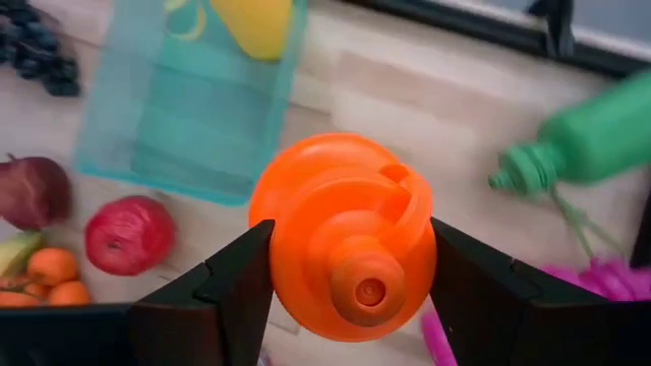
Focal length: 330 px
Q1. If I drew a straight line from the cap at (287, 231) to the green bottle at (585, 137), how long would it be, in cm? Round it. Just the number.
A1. 30

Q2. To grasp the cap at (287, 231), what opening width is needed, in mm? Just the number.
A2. 45

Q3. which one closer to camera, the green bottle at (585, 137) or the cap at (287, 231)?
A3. cap

